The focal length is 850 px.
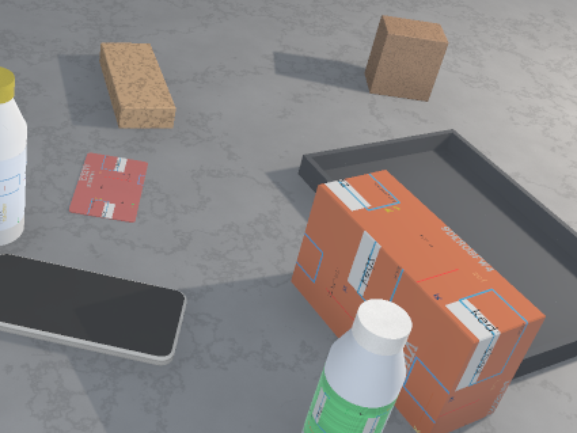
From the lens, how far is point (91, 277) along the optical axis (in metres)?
0.601

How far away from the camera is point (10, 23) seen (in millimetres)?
887

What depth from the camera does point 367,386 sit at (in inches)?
18.66

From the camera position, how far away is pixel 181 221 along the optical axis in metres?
0.685

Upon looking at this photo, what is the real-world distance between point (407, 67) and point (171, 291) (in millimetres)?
421

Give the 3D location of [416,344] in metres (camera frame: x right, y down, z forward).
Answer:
(0.080, 0.080, 0.550)

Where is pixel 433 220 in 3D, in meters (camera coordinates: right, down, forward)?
(0.099, 0.003, 0.595)

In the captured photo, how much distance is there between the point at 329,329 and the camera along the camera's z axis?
2.053ft

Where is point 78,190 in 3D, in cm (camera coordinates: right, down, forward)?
(-17.4, -2.1, 68.7)

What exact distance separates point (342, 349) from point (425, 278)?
0.296 feet

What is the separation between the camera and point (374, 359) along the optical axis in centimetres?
47.0

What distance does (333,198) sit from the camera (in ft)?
1.938

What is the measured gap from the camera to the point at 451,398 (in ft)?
1.772

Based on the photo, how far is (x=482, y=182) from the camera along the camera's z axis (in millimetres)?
822
